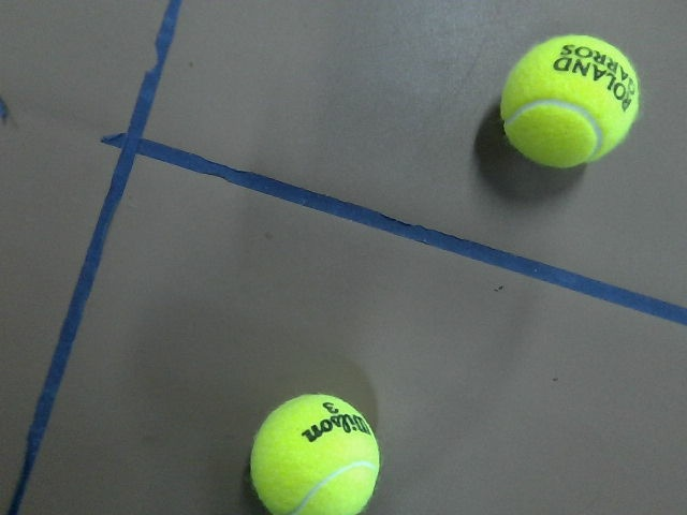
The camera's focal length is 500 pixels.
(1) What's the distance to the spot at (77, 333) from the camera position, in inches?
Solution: 12.1
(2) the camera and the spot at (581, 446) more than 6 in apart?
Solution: Yes
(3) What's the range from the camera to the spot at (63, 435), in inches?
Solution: 12.1
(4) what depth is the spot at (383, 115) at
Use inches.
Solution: 12.0
